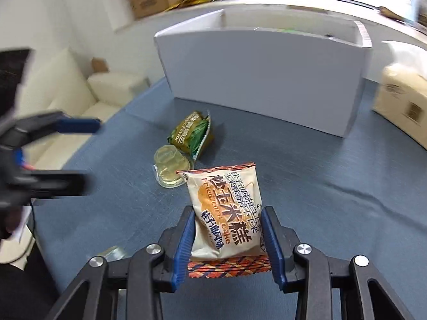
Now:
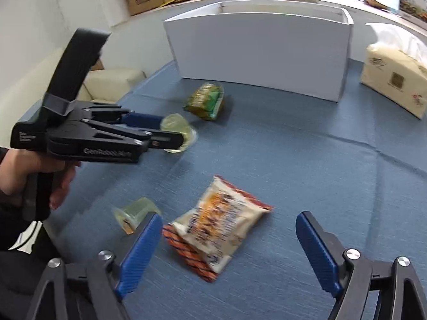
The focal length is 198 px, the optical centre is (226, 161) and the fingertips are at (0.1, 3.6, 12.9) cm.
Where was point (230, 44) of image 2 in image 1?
[224, 66]
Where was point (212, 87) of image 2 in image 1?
[197, 120]
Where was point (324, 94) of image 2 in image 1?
[330, 128]
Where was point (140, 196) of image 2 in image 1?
[117, 239]
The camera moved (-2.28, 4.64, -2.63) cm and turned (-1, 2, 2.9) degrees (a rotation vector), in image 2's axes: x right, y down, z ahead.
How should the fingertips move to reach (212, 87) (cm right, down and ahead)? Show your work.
Match in image 1: (197, 120)
Lens distortion: too large to triangulate
Estimated depth ≈ 23.6 cm
Right of the camera ≈ -1.9 cm
Down from the camera ≈ -9.3 cm
Offset = (right, down, depth) - fingertips = (-1.9, -9.3, 23.6) - (0.1, 3.6, 12.9) = (-2.0, -12.9, 10.7) cm
Between the fingers? no
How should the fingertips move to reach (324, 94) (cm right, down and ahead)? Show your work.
Match in image 1: (330, 128)
Lens distortion: too large to triangulate
Estimated depth ≈ 24.7 cm
Right of the camera ≈ 14.1 cm
Down from the camera ≈ -9.7 cm
Offset = (right, down, depth) - fingertips = (14.1, -9.7, 24.7) - (0.1, 3.6, 12.9) = (14.0, -13.3, 11.8) cm
Between the fingers? no
